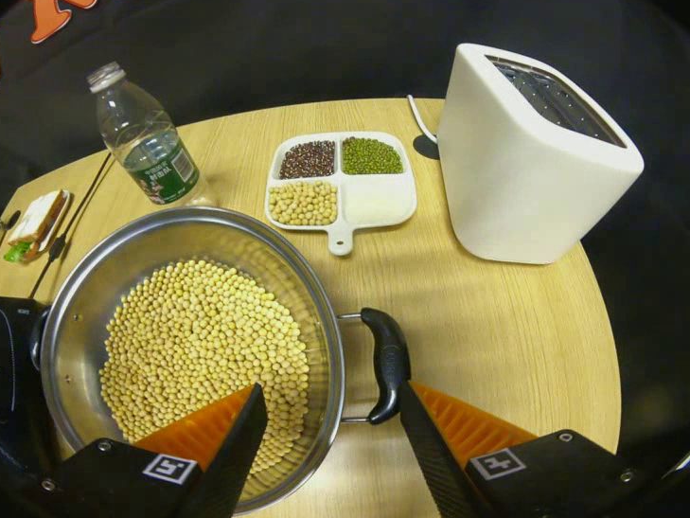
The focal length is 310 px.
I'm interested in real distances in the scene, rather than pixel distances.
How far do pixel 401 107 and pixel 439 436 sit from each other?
0.46 meters

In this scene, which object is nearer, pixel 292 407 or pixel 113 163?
pixel 292 407

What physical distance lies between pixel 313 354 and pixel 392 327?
70 millimetres

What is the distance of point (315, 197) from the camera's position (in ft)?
0.92

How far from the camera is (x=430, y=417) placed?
10.4cm

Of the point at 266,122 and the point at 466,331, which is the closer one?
the point at 466,331

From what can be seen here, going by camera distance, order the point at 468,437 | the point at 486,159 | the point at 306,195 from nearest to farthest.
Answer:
1. the point at 468,437
2. the point at 486,159
3. the point at 306,195

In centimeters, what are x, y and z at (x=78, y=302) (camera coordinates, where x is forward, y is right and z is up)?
(18.7, -23.5, -4.4)

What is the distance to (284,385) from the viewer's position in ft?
0.64

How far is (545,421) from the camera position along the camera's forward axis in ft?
0.57

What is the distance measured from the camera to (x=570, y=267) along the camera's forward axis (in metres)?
0.25

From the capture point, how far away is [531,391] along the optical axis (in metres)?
0.19

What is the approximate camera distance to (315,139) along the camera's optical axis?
349 mm

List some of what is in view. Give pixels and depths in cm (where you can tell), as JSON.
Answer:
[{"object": "white toaster", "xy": [525, 158], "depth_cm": 14.5}, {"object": "round stainless-steel pot", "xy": [194, 338], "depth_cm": 21.6}, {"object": "light wooden tabletop", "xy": [506, 338], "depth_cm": 21.6}, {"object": "clear plastic bottle", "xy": [142, 139]}]

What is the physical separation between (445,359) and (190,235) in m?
0.23

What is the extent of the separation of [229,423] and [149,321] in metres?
0.18

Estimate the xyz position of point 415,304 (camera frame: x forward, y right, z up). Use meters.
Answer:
(0.238, 0.057, -0.042)

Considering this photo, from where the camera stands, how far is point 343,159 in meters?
0.32
